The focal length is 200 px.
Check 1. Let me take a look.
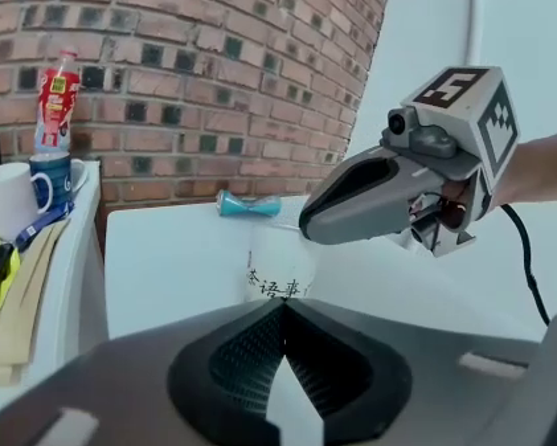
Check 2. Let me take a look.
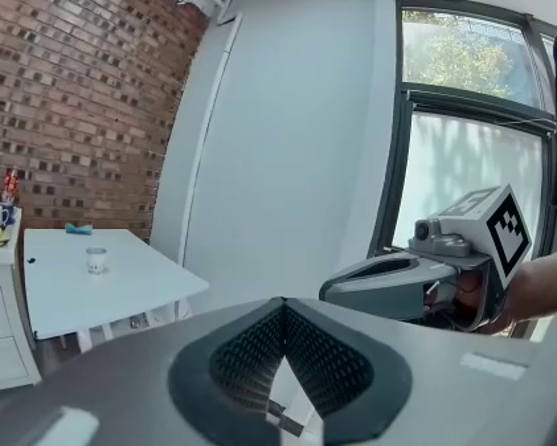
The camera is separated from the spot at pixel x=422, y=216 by 85 centimeters.
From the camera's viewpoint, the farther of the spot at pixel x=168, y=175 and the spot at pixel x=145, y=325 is the spot at pixel x=168, y=175.
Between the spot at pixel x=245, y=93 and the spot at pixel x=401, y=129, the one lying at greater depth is the spot at pixel x=245, y=93.
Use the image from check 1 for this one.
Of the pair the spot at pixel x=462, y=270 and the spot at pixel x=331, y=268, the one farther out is the spot at pixel x=462, y=270.
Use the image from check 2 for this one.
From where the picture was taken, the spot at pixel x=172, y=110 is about 123 centimeters away.
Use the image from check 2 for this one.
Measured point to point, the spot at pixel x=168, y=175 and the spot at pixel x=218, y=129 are 51 centimeters apart.
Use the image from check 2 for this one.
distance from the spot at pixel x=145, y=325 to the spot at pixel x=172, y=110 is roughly 136 centimeters
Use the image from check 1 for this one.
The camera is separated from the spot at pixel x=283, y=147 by 62 centimeters.
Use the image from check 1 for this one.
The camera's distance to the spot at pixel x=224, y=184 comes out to 56 centimeters.
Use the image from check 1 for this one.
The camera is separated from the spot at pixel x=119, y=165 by 37 centimeters.
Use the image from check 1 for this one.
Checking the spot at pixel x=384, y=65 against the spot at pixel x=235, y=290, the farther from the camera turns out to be the spot at pixel x=384, y=65.
